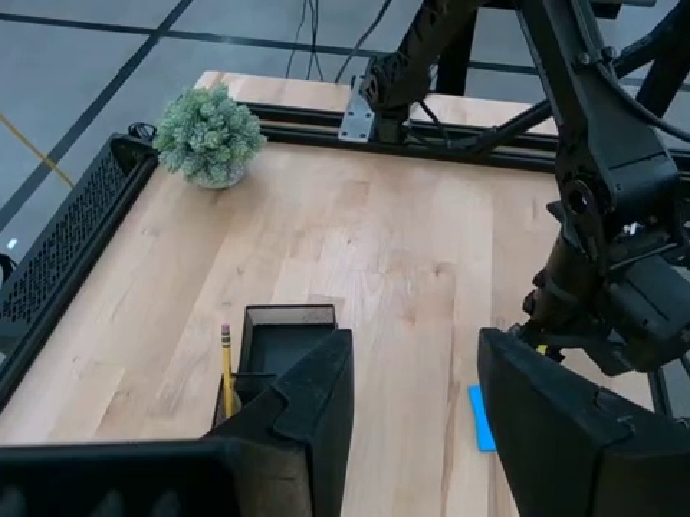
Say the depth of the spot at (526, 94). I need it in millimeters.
About 2238 mm.
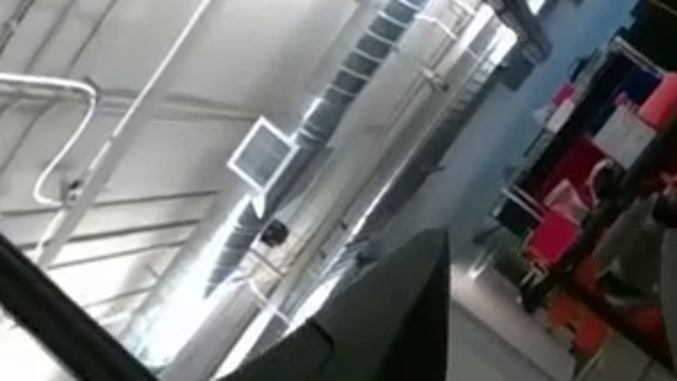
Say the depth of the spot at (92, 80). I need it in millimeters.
About 3192 mm.
